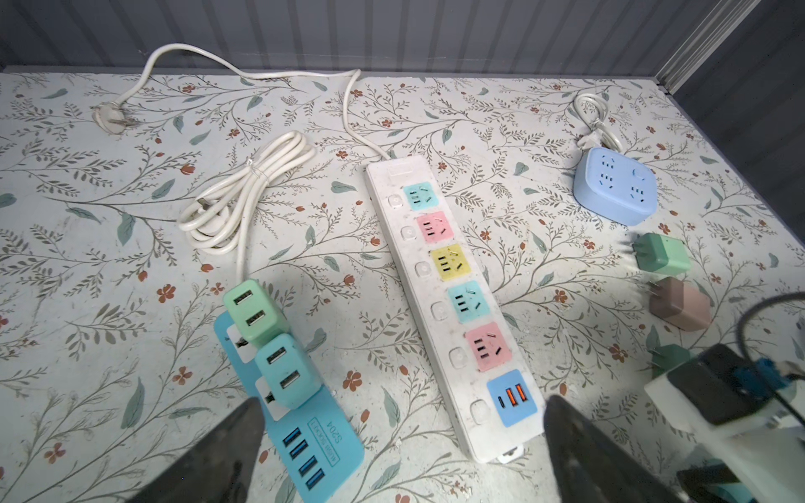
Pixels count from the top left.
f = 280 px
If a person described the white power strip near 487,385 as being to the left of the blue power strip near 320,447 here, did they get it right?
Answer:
no
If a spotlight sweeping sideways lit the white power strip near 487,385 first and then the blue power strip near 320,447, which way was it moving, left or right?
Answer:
left
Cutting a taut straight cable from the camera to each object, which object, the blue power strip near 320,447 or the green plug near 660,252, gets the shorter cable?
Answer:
the blue power strip
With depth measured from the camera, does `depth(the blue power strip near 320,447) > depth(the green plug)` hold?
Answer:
no
